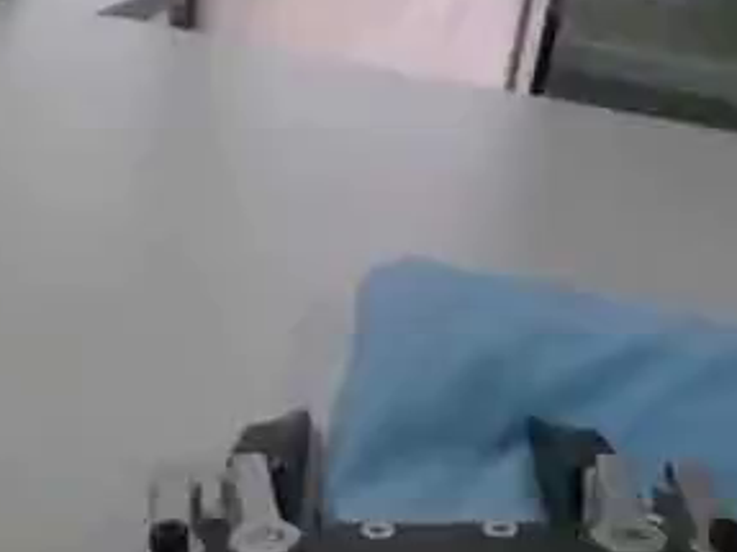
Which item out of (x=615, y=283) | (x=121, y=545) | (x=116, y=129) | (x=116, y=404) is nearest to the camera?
(x=121, y=545)

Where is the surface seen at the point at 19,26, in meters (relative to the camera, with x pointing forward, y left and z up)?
(0.467, 0.195, 0.139)

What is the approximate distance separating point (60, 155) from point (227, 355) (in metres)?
0.145

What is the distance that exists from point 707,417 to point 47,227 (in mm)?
216

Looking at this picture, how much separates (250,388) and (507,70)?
61.45 inches

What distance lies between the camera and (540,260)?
0.305 m

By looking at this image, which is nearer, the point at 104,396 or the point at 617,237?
the point at 104,396

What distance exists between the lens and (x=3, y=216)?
0.948 feet

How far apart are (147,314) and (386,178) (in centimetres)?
13.3

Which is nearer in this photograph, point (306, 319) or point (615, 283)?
point (306, 319)

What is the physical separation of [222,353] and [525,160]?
0.197m

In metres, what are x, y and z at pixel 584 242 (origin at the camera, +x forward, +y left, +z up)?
(0.321, -0.082, 0.013)

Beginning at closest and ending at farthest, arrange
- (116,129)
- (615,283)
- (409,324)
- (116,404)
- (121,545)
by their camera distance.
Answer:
1. (121,545)
2. (116,404)
3. (409,324)
4. (615,283)
5. (116,129)

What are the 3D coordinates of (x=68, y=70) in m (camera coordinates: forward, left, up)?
(0.417, 0.149, 0.102)

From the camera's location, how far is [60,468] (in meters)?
0.197

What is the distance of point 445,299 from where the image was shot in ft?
0.852

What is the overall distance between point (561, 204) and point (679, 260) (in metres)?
0.054

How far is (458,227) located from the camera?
0.319 meters

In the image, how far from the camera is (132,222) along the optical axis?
29.5 centimetres

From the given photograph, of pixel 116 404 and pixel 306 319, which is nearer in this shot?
pixel 116 404

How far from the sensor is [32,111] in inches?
14.51

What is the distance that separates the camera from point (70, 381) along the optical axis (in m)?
0.222

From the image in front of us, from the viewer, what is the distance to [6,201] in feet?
0.977
